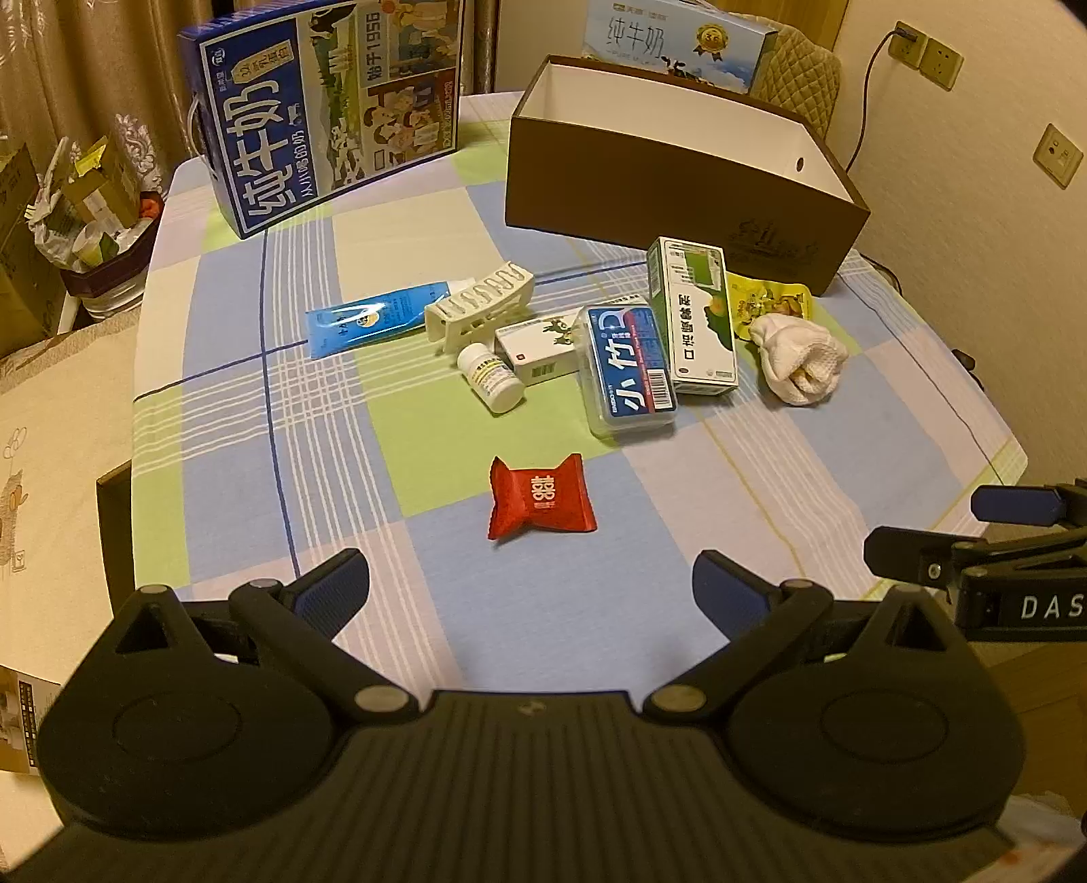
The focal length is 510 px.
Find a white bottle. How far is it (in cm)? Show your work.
Position in the image: (496, 384)
Opposite edges: (463, 350), (515, 405)
Size in the image = sqrt((515 - 463)^2 + (405 - 350)^2) = 76 px
Physical size ≈ 5.4 cm
Depth = focal length * physical size / size in the image = 510 * 5.4 / 76 = 36.2 cm
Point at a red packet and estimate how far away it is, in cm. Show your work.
Position in the image: (545, 498)
Opposite edges: (494, 498), (586, 491)
Size in the image = sqrt((586 - 494)^2 + (498 - 491)^2) = 92 px
Physical size ≈ 5.7 cm
Depth = focal length * physical size / size in the image = 510 * 5.7 / 92 = 31.6 cm
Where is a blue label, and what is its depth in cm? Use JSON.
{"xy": [636, 384], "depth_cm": 32.6}
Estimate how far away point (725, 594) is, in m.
0.110
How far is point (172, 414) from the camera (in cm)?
32.4
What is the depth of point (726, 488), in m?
0.333
